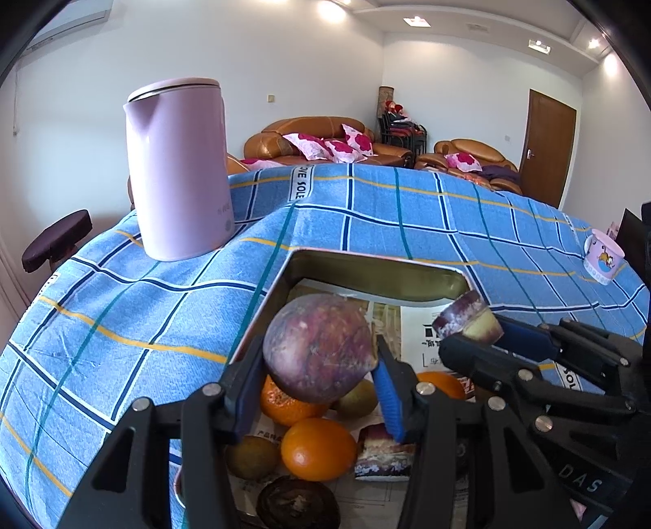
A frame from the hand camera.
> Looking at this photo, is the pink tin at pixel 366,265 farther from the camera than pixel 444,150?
No.
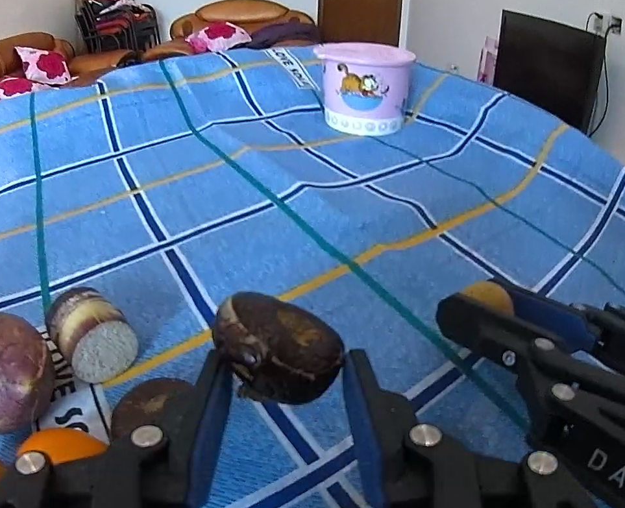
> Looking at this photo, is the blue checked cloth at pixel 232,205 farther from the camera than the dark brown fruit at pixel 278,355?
Yes.
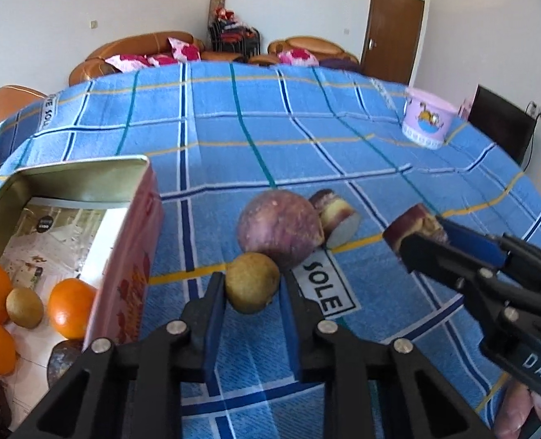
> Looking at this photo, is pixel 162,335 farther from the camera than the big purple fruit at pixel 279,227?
No.
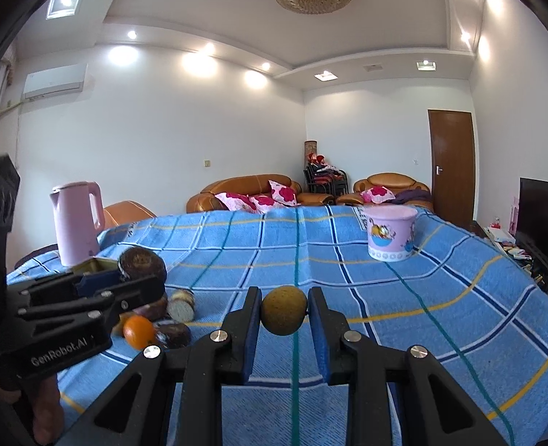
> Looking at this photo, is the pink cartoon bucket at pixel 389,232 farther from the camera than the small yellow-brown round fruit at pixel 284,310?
Yes.
